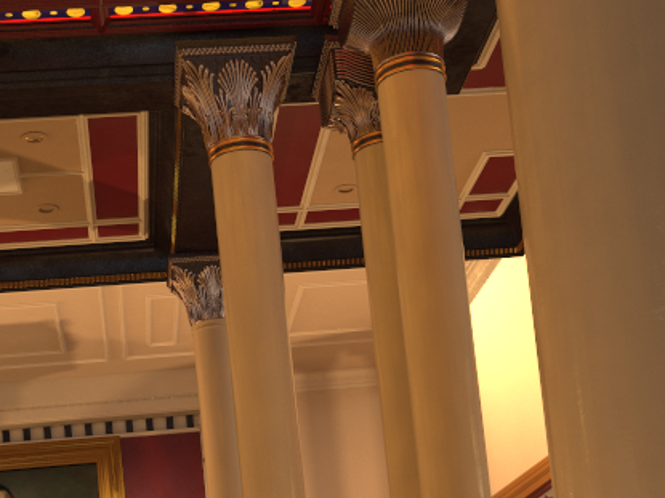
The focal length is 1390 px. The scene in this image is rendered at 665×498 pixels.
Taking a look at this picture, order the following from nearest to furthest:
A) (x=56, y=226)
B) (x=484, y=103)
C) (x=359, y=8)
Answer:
(x=359, y=8), (x=484, y=103), (x=56, y=226)

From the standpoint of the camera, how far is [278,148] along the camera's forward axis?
10.4 m

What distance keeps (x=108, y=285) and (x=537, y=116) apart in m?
10.9

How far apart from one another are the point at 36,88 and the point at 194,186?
179 centimetres

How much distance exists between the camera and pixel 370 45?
7.75 m

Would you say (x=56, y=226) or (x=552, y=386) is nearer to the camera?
(x=552, y=386)

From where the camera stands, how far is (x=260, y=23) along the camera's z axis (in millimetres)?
8641

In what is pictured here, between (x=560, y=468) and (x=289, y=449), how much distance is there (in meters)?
5.63

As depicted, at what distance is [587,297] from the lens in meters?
2.09

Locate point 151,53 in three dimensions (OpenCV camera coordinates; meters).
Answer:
(-1.07, -1.08, 8.59)

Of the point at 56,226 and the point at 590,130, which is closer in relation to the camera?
the point at 590,130

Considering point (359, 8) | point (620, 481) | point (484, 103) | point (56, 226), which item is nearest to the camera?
point (620, 481)

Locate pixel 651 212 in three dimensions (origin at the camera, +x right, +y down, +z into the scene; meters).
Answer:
(0.45, -0.05, 2.09)

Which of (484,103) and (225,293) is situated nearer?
(225,293)

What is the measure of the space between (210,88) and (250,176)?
0.53 metres

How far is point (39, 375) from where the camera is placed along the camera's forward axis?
1526cm

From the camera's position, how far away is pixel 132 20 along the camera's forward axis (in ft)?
27.9

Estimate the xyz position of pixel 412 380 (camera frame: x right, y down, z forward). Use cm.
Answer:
(41, 65, 711)

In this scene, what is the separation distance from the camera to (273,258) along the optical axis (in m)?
8.04

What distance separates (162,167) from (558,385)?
8.34 m

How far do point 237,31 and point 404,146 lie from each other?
169 cm

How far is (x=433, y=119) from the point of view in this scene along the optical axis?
7489 millimetres

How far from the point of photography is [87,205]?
10886mm
